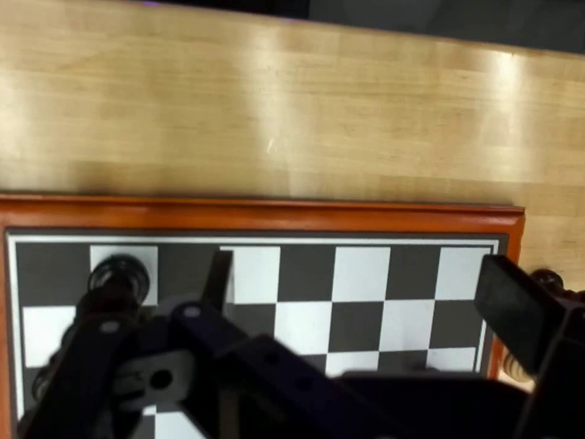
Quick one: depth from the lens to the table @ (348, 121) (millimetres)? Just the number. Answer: 316
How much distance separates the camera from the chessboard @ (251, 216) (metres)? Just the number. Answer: 0.297
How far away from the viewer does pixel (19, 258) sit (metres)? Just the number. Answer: 0.266
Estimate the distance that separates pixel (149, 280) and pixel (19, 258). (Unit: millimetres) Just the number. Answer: 78
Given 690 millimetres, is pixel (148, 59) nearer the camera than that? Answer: yep
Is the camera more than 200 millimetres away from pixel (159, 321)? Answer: nope
